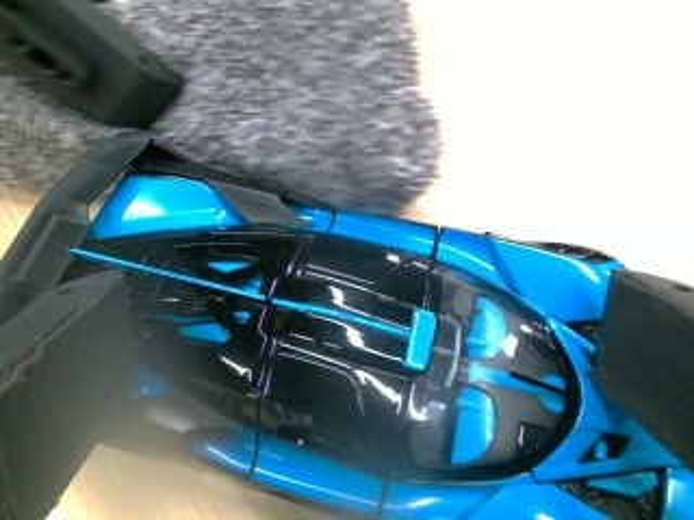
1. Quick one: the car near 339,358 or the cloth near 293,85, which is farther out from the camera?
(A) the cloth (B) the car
(A)
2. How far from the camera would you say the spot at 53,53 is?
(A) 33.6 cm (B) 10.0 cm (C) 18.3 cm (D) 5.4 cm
(B)
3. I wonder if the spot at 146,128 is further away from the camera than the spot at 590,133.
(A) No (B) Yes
(A)
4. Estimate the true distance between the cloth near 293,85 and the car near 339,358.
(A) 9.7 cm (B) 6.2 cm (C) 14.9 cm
(B)
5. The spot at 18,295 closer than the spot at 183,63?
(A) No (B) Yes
(B)
